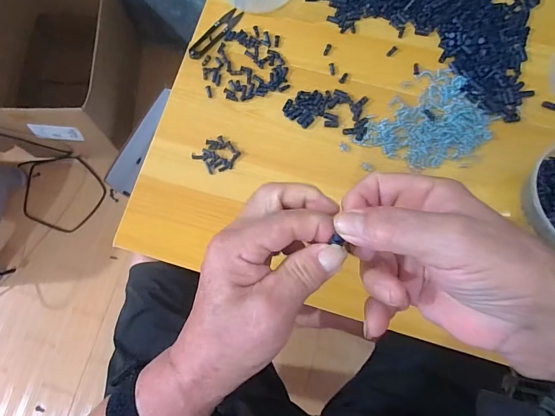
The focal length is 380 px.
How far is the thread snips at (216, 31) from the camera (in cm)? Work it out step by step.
Endpoints: (190, 58), (240, 11)
Actual size ≈ 9.6 cm
Size in pixels = √((240 - 190)² + (58 - 11)²) = 69 px
Distance from the camera = focal length × actual size / size in pixels = 380 × 9.6 / 69 = 52.9 cm
